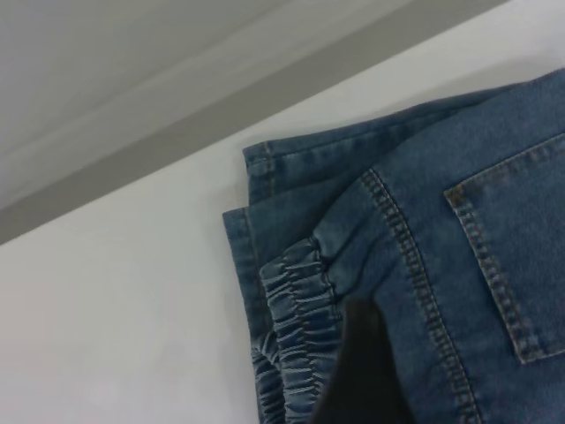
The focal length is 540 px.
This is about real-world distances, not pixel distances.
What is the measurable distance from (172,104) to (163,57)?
0.142 ft

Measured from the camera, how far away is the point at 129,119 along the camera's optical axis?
0.433 metres

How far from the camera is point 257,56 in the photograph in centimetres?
42.4

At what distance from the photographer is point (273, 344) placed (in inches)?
15.44

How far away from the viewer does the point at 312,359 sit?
38.9 cm

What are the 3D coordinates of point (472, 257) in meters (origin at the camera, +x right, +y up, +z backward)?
(0.126, -0.027, -0.371)

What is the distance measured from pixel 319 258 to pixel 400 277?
5.9cm

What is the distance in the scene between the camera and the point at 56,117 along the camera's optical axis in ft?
1.350

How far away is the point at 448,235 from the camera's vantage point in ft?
1.226

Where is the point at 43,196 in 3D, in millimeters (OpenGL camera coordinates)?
(-202, 18, -451)

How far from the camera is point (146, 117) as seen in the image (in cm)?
43.5

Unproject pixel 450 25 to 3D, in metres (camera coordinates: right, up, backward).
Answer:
(0.121, 0.145, -0.409)

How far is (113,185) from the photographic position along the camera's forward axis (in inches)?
17.29

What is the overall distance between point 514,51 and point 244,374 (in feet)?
1.006

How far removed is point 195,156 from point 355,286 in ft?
0.525

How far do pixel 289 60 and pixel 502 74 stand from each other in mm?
160

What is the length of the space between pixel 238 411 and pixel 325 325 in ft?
0.301

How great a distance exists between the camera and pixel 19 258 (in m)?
0.438
